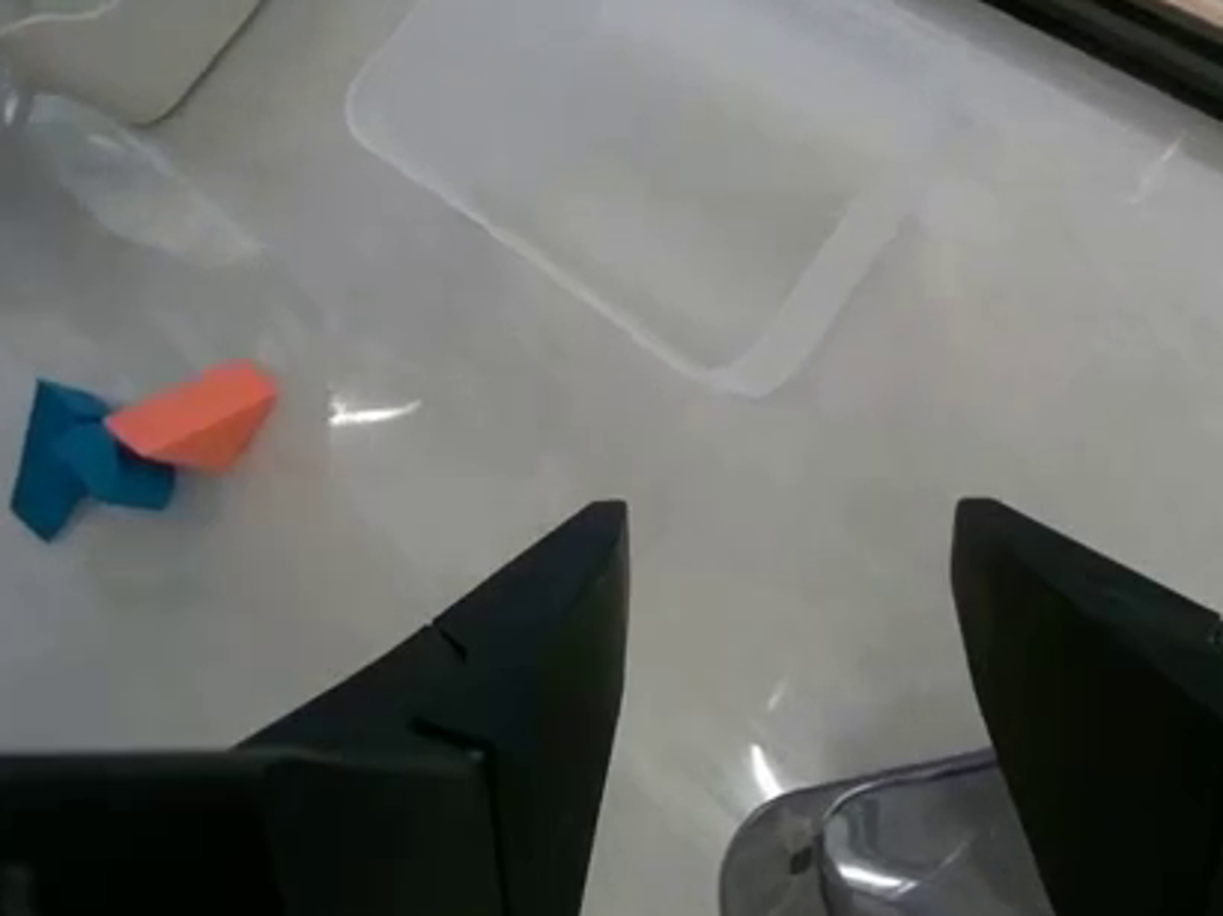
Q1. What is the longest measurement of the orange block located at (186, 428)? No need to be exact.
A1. Around 2 inches, longest side.

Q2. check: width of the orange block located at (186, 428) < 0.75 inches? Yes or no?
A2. no

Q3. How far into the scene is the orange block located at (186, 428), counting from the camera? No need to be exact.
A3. 15 inches from the camera.

